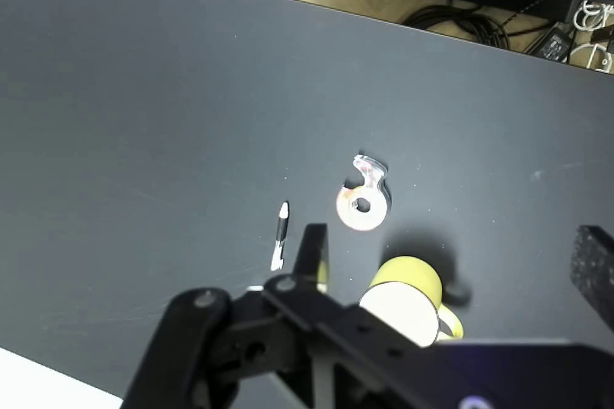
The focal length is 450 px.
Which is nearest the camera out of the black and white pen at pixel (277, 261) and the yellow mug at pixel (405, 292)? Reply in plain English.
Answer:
the yellow mug
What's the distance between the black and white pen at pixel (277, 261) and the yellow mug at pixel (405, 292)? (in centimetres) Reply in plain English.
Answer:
Estimated: 21.1 cm.
